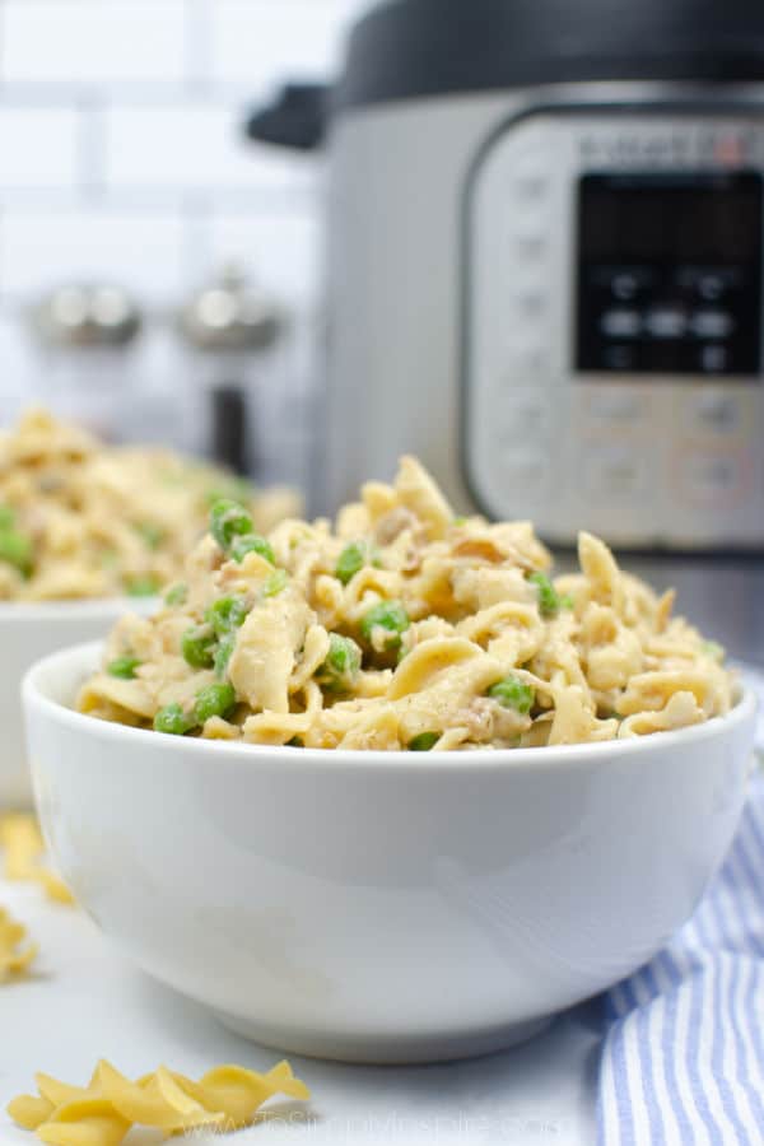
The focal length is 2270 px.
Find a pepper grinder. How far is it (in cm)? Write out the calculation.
Pixel: (231, 360)
Edge pixels: (228, 266), (238, 473)
Size in the image = sqrt((238 - 228)^2 + (473 - 266)^2) = 207 px
Physical size: about 9.6 cm
Depth = focal length * physical size / size in the image = 2270 * 9.6 / 207 = 105.3 cm
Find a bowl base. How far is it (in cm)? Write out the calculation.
Pixel: (386, 1043)
Edge pixels: (223, 1025), (539, 1033)
Size in the image = sqrt((539 - 223)^2 + (1033 - 1025)^2) = 316 px
Physical size: about 7.2 cm
Depth = focal length * physical size / size in the image = 2270 * 7.2 / 316 = 51.7 cm
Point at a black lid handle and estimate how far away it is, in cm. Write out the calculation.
Pixel: (292, 117)
Edge pixels: (248, 138), (327, 102)
Size in the image = sqrt((327 - 248)^2 + (138 - 102)^2) = 87 px
Physical size: about 3.3 cm
Depth = focal length * physical size / size in the image = 2270 * 3.3 / 87 = 86.1 cm
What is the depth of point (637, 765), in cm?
49.9
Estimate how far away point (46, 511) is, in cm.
68.7
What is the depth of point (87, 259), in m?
1.182
